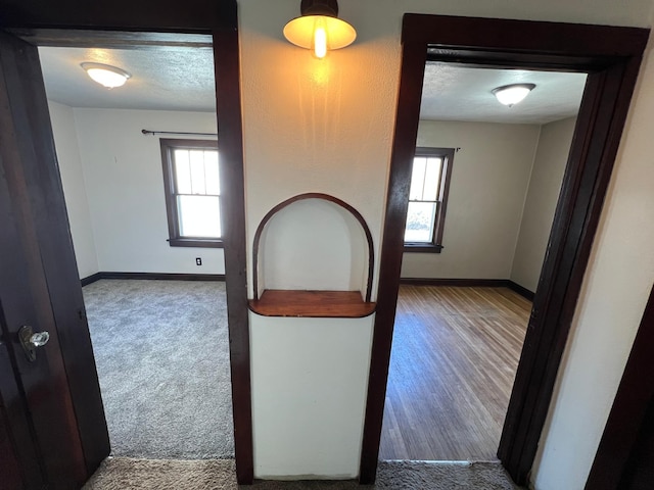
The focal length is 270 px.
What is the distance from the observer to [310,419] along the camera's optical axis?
4.24ft

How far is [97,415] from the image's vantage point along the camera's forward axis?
1.39m

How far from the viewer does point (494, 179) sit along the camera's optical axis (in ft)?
12.5

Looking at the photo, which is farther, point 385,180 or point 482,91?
point 482,91

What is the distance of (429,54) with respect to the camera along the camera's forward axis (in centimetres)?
98

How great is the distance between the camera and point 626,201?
3.28ft

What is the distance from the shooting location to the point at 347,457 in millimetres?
1356

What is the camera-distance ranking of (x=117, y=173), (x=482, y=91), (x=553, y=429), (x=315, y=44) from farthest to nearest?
(x=117, y=173), (x=482, y=91), (x=553, y=429), (x=315, y=44)

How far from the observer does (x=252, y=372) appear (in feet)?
4.00

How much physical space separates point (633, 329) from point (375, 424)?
3.59 ft

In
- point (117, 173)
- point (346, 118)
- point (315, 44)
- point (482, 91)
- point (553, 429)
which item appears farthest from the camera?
point (117, 173)

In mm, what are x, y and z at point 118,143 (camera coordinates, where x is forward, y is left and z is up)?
(3506, 2757, 1341)

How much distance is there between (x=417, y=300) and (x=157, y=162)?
13.1 ft

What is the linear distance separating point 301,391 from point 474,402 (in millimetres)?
1474

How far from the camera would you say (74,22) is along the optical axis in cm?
89

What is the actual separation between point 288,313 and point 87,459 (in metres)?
1.33

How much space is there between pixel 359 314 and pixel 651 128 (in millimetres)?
1239

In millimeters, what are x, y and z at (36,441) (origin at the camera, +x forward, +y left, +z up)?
(1053, 1152, -779)

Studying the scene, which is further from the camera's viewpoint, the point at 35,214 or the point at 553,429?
the point at 553,429

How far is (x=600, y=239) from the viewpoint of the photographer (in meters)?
1.09

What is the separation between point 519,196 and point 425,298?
80.2 inches

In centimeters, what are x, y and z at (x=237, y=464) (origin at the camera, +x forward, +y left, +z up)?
(133, 45, -110)

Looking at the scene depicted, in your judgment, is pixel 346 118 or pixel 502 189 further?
pixel 502 189
